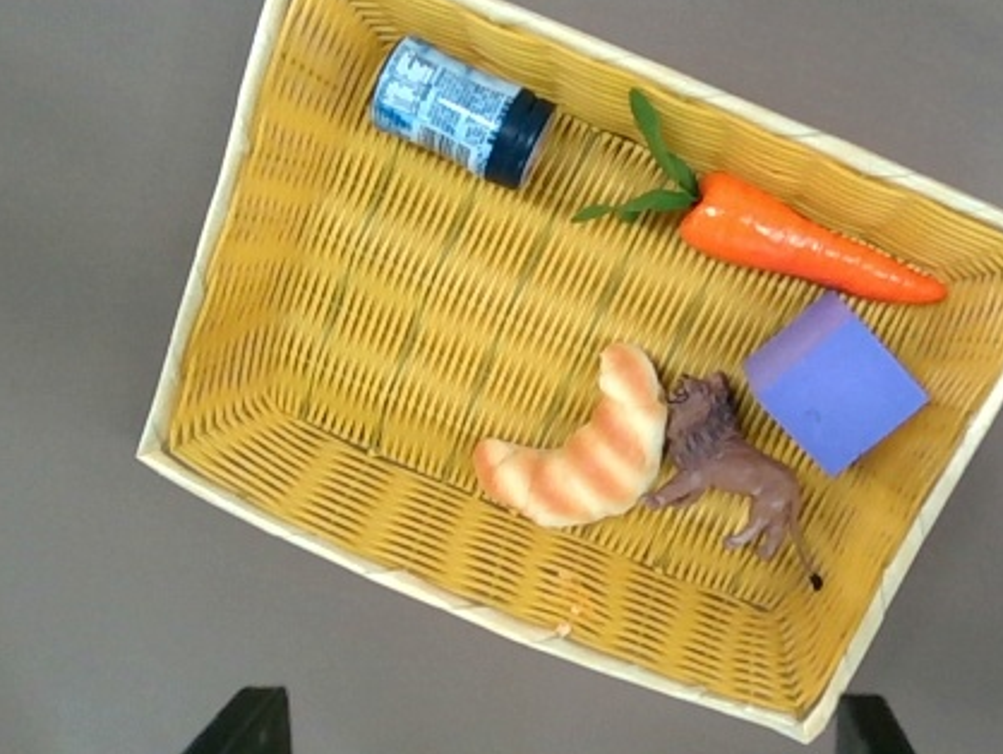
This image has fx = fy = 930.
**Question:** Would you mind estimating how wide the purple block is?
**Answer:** 0.062 meters

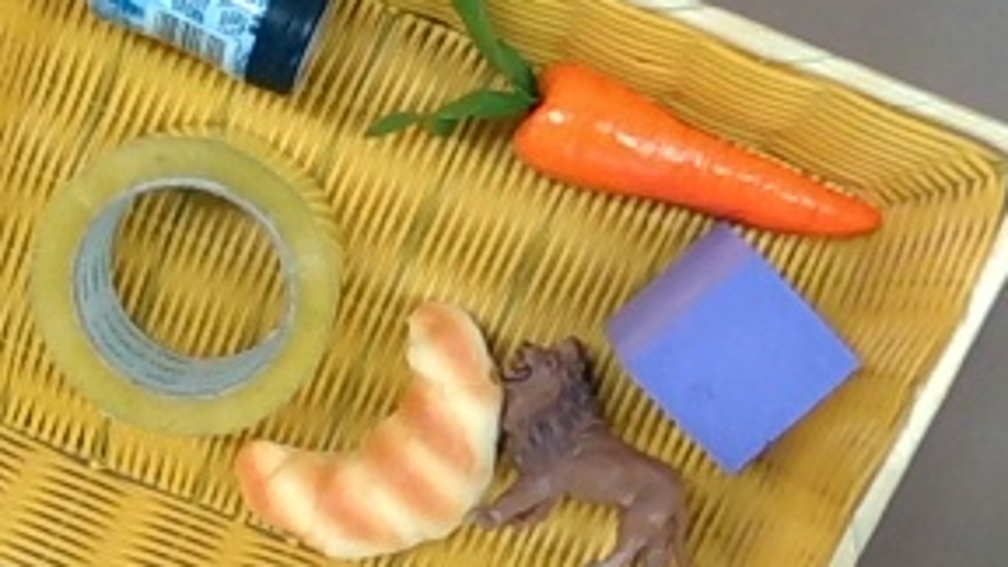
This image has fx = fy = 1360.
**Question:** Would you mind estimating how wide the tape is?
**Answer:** 0.110 meters

